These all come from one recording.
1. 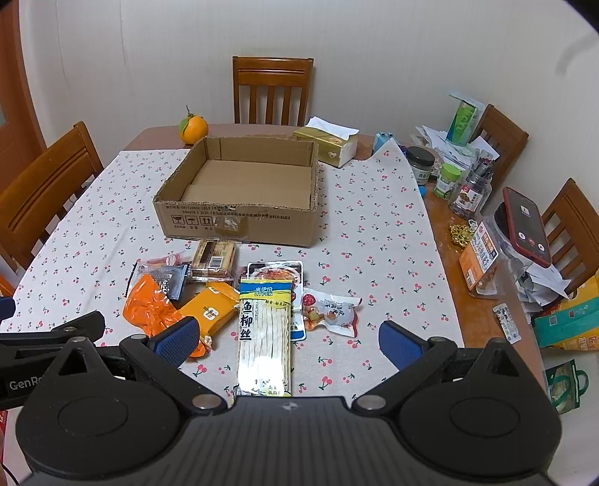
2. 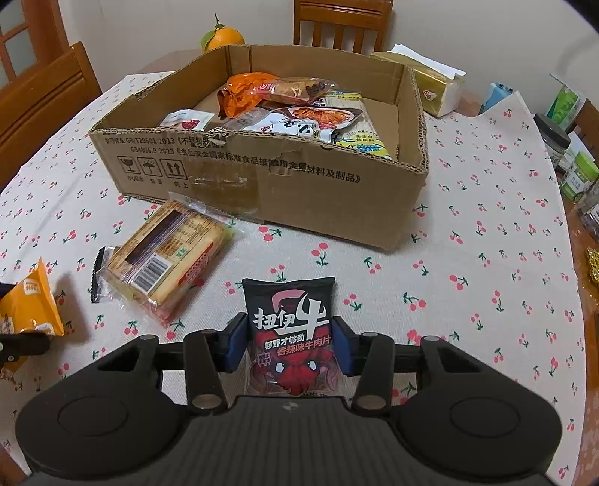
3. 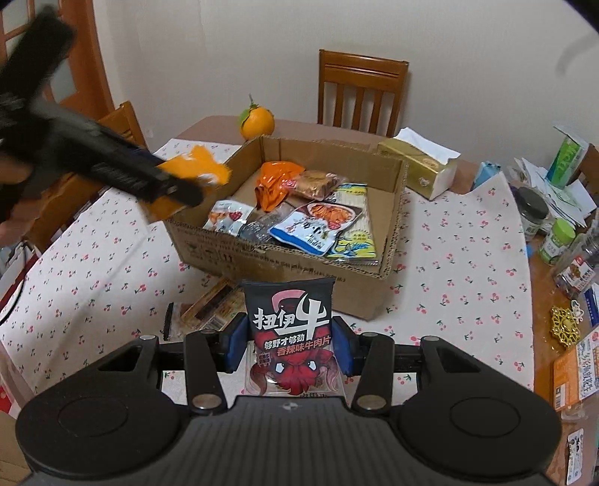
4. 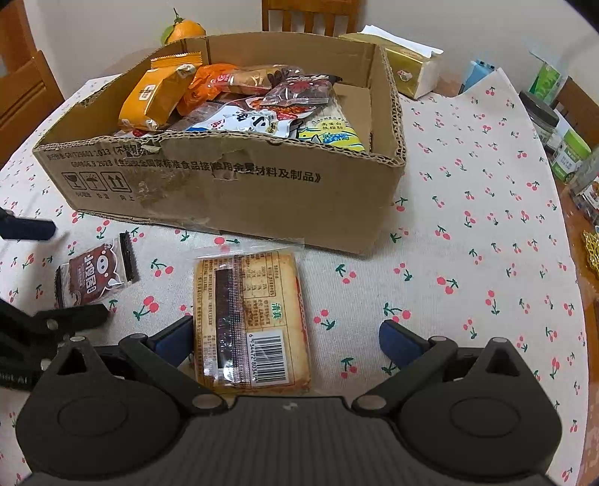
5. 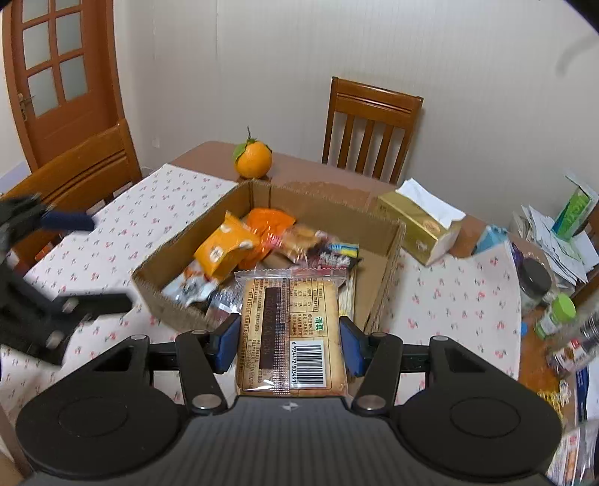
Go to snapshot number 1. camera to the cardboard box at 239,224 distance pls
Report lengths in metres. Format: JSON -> {"value_m": 0.417}
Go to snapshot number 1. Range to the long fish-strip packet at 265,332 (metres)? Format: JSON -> {"value_m": 0.329}
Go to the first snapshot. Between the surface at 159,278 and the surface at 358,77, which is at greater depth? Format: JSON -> {"value": "surface at 358,77"}
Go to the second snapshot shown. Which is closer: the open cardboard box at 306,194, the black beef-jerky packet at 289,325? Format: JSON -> {"value": "black beef-jerky packet"}
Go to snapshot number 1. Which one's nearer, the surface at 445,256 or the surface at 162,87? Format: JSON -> {"value": "surface at 445,256"}
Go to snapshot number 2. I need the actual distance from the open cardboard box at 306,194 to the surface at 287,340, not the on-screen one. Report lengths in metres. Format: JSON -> {"value_m": 0.089}
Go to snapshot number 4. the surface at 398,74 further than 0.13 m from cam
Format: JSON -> {"value": true}
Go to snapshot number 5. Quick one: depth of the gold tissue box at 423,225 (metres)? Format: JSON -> {"value_m": 0.395}
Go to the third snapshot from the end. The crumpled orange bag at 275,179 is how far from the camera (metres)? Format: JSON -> {"value_m": 0.418}
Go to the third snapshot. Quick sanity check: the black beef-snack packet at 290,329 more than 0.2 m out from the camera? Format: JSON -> {"value": false}
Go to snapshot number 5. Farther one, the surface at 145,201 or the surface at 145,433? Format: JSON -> {"value": "surface at 145,201"}
